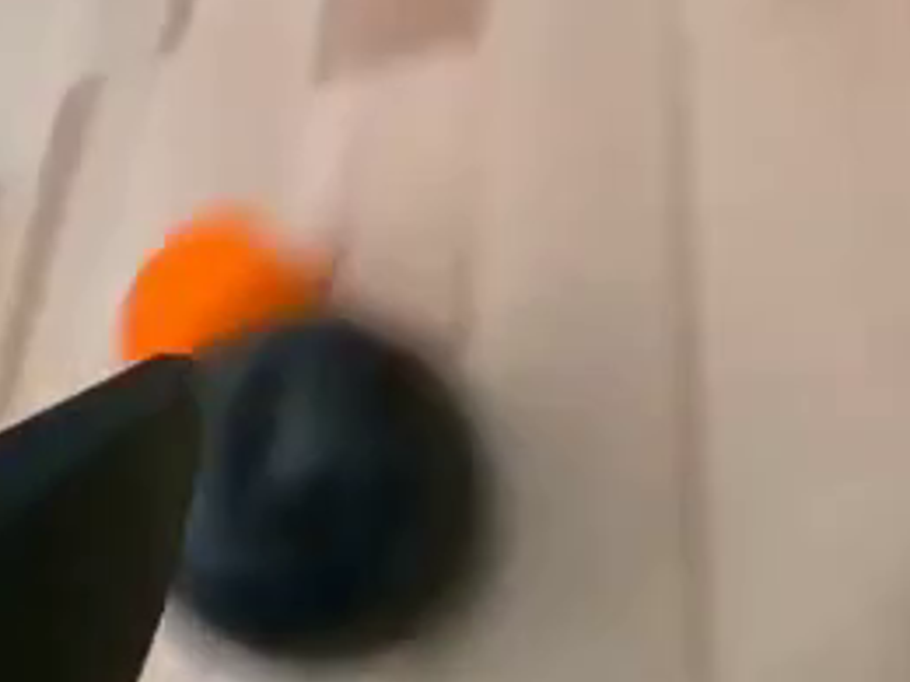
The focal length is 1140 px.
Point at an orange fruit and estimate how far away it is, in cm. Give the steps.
Location: (218, 288)
Edges: (125, 310), (286, 252)
Apparent size = sqrt((286 - 125)**2 + (310 - 252)**2) = 171 px
Physical size ~ 3.2 cm
Distance = focal length * physical size / apparent size = 1140 * 3.2 / 171 = 21.3 cm
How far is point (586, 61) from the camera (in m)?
0.228
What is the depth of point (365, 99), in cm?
25.4
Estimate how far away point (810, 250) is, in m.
0.187
